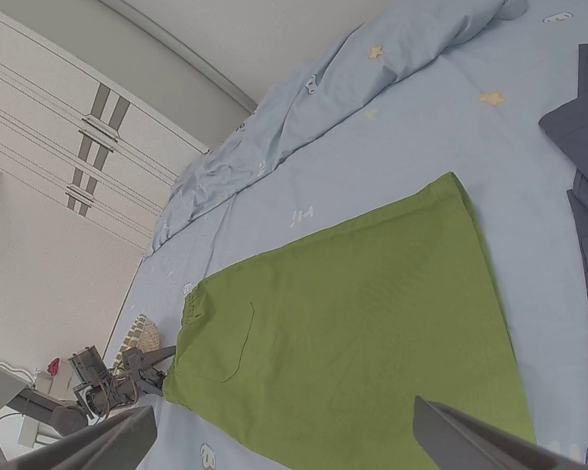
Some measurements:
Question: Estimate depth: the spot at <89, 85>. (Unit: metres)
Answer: Close to 1.107 m.

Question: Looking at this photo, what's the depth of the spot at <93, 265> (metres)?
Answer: It's roughly 2.337 m from the lens.

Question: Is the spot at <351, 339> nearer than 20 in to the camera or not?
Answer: Yes.

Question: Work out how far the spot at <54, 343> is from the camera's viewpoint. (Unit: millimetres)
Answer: Looks like 2251 mm.

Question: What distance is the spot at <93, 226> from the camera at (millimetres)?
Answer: Approximately 2224 mm.

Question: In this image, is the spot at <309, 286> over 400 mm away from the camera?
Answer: No.

